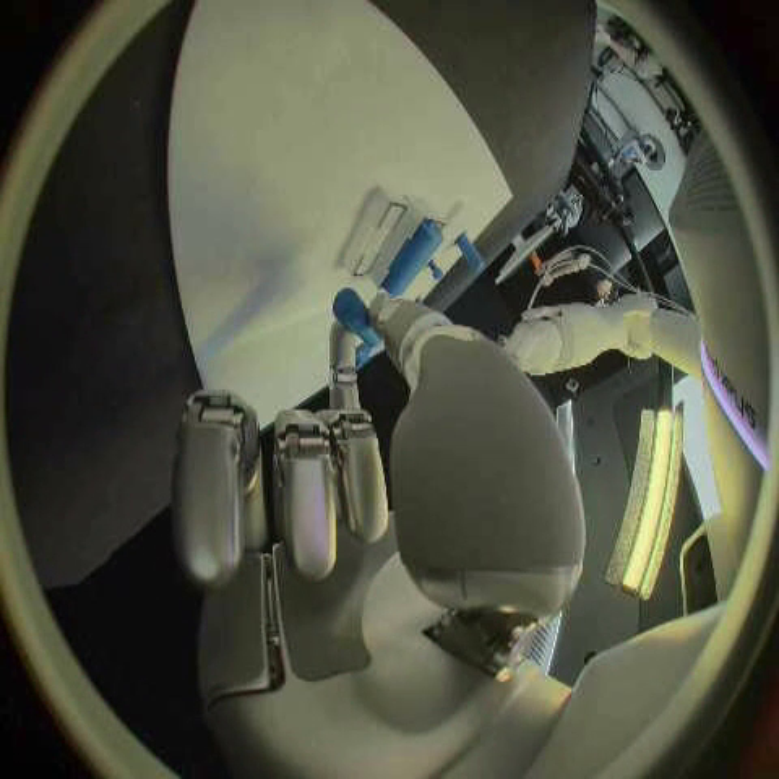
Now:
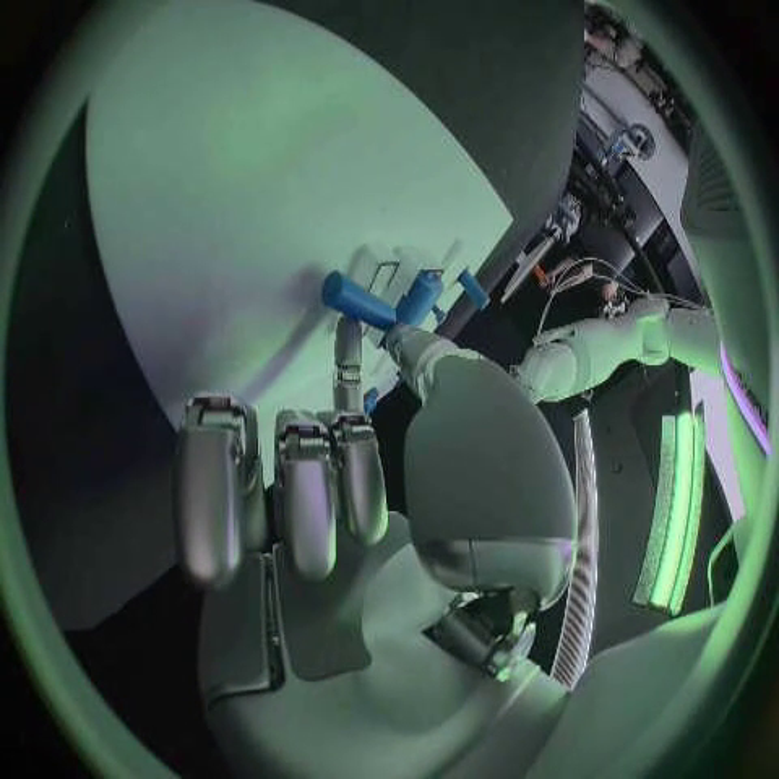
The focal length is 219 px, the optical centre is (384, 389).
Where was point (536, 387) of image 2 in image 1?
[520, 355]
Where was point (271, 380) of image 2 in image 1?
[281, 302]
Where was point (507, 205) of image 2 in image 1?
[507, 180]
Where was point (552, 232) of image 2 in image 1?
[552, 222]
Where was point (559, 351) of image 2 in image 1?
[545, 327]
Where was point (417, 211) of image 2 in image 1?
[426, 166]
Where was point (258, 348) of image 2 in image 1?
[276, 264]
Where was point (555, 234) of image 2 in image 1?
[555, 224]
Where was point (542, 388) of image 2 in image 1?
[526, 358]
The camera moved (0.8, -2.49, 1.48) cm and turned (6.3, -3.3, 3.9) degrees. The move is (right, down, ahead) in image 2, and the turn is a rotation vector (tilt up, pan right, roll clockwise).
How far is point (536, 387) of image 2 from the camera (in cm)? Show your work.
In image 1: (520, 355)
Lens distortion: too large to triangulate
Depth ~ 32.6 cm
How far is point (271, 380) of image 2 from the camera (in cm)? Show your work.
In image 1: (281, 302)
Lens distortion: too large to triangulate
Depth ~ 13.9 cm
